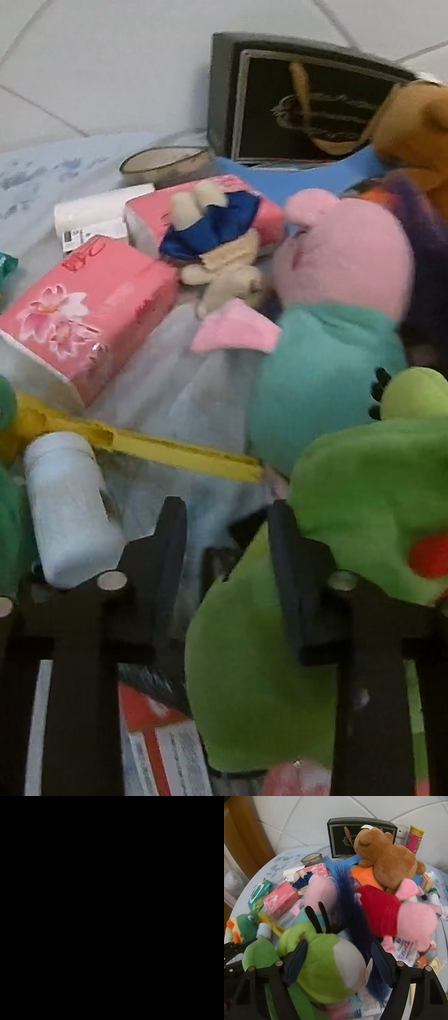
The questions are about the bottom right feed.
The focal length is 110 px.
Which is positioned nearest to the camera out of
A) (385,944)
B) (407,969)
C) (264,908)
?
(407,969)

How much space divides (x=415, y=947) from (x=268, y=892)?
488 mm

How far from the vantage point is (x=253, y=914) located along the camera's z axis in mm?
243

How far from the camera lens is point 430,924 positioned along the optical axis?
0.123 meters

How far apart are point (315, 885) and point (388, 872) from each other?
6.39 inches

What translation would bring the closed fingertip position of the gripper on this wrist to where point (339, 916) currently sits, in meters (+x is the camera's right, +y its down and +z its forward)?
(0.000, -0.026, 0.078)

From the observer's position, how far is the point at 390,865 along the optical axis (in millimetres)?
197

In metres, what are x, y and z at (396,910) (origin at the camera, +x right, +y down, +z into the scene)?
(0.106, 0.004, 0.163)

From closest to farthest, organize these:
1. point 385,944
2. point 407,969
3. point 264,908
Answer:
point 407,969, point 385,944, point 264,908

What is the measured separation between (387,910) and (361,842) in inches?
6.10

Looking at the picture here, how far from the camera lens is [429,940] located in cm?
12.7

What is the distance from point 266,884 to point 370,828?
0.398 metres

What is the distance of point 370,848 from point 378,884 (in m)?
0.093

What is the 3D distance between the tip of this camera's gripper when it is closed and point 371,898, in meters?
0.109

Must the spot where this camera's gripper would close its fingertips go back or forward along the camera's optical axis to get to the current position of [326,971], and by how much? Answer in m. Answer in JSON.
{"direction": "back", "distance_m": 0.029}

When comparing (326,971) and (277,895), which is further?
(277,895)

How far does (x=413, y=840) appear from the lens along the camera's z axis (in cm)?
29.4

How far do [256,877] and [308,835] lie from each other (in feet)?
1.309

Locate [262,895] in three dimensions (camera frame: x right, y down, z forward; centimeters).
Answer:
(-28.6, -5.4, 34.4)

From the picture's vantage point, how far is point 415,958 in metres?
0.171

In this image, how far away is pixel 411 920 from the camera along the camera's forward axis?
0.461 feet

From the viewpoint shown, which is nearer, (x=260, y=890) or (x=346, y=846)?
(x=260, y=890)

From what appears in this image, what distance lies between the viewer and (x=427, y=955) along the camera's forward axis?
19.4 cm

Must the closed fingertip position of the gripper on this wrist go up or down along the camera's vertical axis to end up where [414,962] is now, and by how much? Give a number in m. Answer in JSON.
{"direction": "down", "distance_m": 0.081}

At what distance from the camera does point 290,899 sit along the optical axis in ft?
1.034

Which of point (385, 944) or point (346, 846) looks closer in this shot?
point (385, 944)

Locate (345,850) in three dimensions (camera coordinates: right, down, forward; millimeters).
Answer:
(40, -252, 416)
